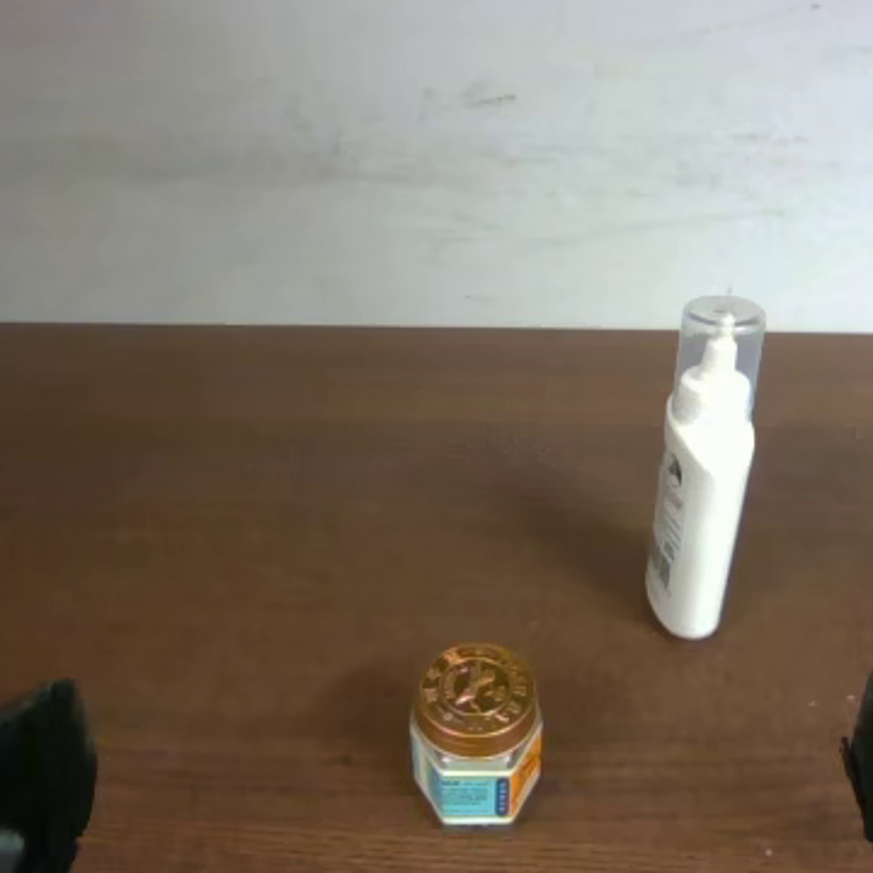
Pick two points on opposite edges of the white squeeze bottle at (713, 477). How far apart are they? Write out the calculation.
Physical span ~ 3.3 cm
Endpoints: (660, 471), (746, 481)
Span in the image = sqrt((746 - 660)**2 + (481 - 471)**2) = 87 px
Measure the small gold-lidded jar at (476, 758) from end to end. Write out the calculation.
Physical span ~ 5.9 cm
Endpoints: (476, 643), (476, 823)
Span in the image = 823 - 643 = 180 px
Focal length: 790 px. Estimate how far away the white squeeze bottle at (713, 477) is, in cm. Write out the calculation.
Depth = focal length * physical span / span in the image = 790 * 3.3 / 87 = 30.0 cm
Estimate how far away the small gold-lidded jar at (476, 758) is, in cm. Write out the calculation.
Depth = focal length * physical span / span in the image = 790 * 5.9 / 180 = 25.9 cm
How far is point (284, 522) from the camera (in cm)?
41.9
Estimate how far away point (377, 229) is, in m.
0.61
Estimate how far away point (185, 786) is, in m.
0.28
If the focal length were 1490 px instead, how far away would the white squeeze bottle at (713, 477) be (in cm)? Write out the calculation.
Depth = focal length * physical span / span in the image = 1490 * 3.3 / 87 = 56.5 cm
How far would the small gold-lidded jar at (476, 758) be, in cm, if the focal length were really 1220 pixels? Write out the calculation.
Depth = focal length * physical span / span in the image = 1220 * 5.9 / 180 = 40.0 cm
